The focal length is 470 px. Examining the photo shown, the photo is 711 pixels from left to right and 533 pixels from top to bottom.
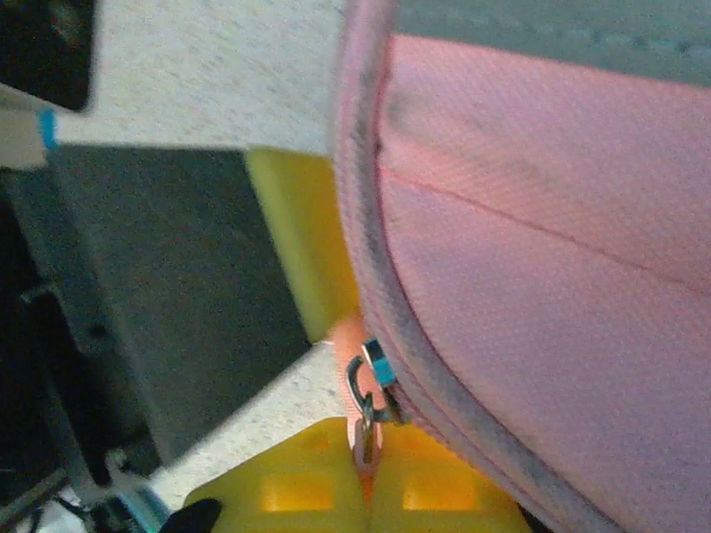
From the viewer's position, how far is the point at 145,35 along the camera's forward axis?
33.1cm

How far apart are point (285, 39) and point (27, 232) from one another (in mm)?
200

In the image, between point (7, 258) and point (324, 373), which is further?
point (324, 373)

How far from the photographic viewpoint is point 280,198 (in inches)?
3.06

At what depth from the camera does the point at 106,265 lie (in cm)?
7.8

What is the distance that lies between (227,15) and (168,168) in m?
0.243

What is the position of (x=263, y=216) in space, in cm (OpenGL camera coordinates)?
(-1.5, 0.8, -7.8)

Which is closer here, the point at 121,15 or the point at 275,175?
the point at 275,175

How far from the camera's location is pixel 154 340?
0.079m

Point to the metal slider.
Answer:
(369, 385)

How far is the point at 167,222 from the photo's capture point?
7.8cm

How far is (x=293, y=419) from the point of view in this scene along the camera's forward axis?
10.88 inches

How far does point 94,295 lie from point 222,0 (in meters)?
0.253

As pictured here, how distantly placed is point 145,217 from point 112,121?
354mm

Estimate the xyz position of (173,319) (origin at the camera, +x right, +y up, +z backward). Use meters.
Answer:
(-0.031, -0.009, -0.079)

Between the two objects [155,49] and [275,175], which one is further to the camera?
[155,49]

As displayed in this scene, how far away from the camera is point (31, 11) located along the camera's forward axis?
110 millimetres

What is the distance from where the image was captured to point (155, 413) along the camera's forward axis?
0.080 metres
